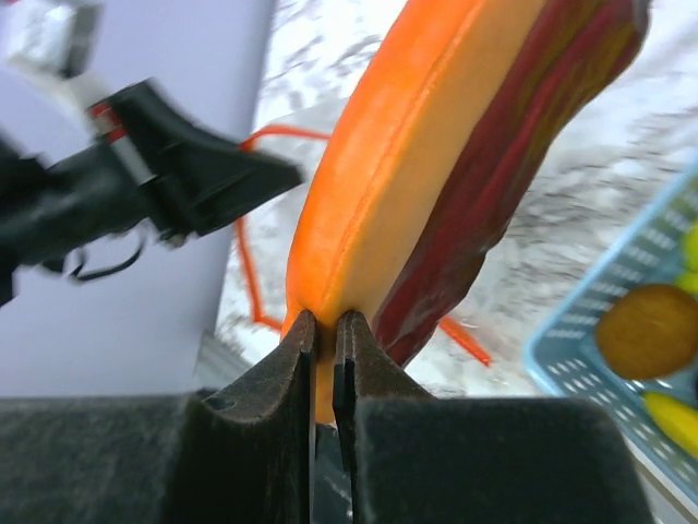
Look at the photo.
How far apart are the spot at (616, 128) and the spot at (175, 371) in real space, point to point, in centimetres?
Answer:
Roughly 80.8 centimetres
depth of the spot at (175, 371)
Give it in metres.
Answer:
Roughly 0.833 metres
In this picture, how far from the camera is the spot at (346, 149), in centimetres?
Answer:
Roughly 12.5 centimetres
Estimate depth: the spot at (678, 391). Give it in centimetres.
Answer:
Roughly 29.2 centimetres
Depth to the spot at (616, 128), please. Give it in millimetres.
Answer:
Roughly 347 millimetres
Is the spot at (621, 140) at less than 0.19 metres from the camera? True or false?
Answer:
False
